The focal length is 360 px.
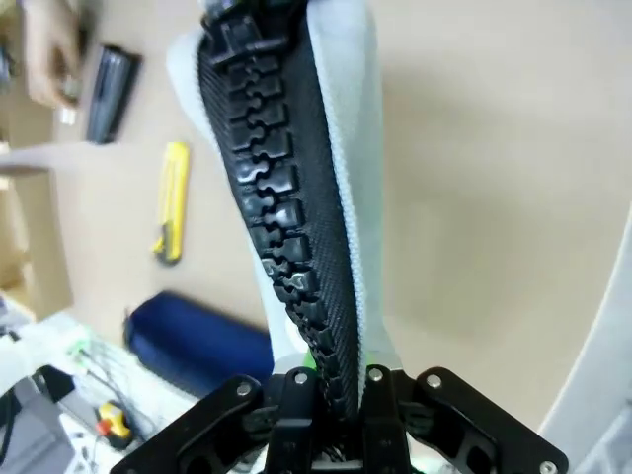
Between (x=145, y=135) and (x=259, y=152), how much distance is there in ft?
1.146

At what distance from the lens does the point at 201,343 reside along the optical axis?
1.167 ft

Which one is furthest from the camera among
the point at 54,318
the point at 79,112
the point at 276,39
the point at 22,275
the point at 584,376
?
the point at 54,318

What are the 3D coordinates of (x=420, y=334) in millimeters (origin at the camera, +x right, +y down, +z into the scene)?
(99, 85, 324)

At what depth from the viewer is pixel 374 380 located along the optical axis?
0.105 meters

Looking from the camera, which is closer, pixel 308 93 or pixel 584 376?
pixel 308 93

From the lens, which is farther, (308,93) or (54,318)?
(54,318)

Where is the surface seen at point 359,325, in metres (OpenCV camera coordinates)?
(0.012, 0.021, 0.093)

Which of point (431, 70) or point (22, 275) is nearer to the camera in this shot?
point (431, 70)

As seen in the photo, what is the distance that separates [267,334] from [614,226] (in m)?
0.359

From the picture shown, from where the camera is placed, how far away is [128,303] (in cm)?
45.7

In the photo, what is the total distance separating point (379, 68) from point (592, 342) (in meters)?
0.325

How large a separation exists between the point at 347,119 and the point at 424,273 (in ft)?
0.797

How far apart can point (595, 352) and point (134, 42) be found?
0.602 meters

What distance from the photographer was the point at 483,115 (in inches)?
9.82

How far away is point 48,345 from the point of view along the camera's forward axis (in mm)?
672

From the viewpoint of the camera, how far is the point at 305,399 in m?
0.096

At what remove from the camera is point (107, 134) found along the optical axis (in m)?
0.353

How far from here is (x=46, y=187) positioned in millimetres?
439

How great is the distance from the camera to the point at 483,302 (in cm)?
29.4

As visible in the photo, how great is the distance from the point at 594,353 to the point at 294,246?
0.361 metres

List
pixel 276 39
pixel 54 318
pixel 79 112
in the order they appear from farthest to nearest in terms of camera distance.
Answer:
pixel 54 318 → pixel 79 112 → pixel 276 39

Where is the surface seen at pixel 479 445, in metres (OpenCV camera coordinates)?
(0.045, 0.055, 0.081)
